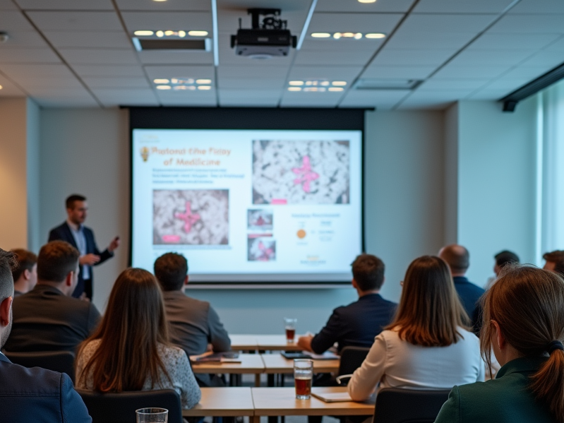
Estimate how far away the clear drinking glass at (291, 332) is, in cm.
465.2
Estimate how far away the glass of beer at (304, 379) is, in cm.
273.6
